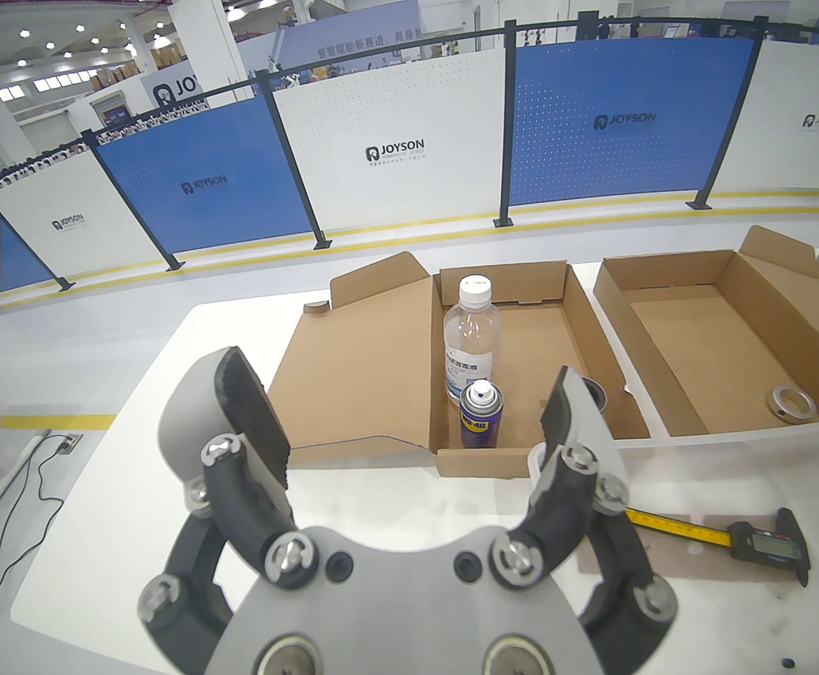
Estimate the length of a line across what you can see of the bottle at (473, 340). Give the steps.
Physical size ≈ 5.8 cm
Endpoints: (444, 340), (500, 340)
Size in the image = 500 − 444 = 56 px
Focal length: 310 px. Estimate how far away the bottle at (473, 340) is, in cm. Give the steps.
Distance from the camera = focal length × physical size / size in the image = 310 × 5.8 / 56 = 32.1 cm
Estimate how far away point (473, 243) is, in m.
2.177
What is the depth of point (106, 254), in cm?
277.9
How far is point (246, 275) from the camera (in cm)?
238.2
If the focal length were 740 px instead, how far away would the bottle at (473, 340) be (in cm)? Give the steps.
Distance from the camera = focal length × physical size / size in the image = 740 × 5.8 / 56 = 76.6 cm
